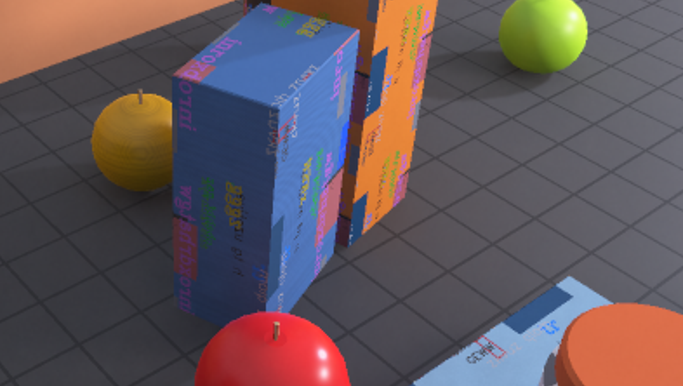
Of the surface at <393, 327> and the box at <259, 162>, the one with the larger depth is the surface at <393, 327>.
The distance from the surface at <313, 160> to the box at <259, 162> is 54 mm.
From the camera's viewpoint, the closer of the surface at <527, 329> and the surface at <197, 30> is the surface at <527, 329>.
From the viewpoint of this photo, the surface at <258, 80> is 484 mm away.
The 3D distance between the surface at <197, 30> and the surface at <393, 327> comes to 376 mm.
The distance from the surface at <258, 80> to the surface at <471, 350> is 176 mm.
In the real scene, the surface at <527, 329> and the surface at <179, 129> are separated by 210 mm, point to point.
